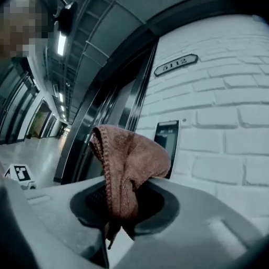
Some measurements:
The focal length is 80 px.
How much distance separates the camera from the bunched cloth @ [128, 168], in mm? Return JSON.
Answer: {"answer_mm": 72}
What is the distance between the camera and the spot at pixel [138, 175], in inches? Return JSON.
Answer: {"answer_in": 2.8}
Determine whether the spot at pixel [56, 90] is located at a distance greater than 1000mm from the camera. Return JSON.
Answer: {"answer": true}
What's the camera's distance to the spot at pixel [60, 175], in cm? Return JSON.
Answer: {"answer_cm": 142.6}
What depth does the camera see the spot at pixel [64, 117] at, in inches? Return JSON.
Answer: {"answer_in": 186.6}
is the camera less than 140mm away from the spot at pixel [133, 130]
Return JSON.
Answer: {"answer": false}
